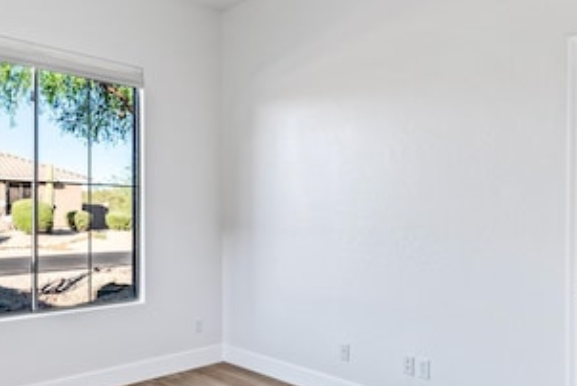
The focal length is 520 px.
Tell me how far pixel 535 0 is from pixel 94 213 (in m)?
3.10

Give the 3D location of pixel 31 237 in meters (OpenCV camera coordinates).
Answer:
(-1.74, 0.31, 3.48)

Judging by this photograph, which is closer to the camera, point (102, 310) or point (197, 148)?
point (102, 310)

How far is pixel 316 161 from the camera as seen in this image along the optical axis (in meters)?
3.79

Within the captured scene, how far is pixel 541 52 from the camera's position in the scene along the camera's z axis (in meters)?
2.67

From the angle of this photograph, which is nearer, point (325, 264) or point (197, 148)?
point (325, 264)

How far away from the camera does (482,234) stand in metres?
2.85

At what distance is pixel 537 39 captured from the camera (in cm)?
268

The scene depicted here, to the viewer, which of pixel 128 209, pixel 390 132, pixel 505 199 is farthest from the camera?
pixel 128 209

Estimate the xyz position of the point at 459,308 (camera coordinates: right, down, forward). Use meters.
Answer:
(0.97, 0.66, 2.93)

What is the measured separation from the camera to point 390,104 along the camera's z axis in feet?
10.9

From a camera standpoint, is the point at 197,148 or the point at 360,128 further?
the point at 197,148

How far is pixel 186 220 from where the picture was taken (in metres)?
4.29

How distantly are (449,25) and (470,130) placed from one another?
62 cm

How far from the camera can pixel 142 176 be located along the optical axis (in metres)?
4.02

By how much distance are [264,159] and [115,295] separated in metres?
1.56

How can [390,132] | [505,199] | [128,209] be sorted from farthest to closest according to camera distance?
[128,209] > [390,132] > [505,199]

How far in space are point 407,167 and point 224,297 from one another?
2.10 metres

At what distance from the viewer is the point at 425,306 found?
3.09 m

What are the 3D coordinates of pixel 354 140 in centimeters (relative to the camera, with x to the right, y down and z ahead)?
(44, -34, 353)

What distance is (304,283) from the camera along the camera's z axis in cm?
382

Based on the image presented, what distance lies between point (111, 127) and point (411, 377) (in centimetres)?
276

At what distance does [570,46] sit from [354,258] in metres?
1.74
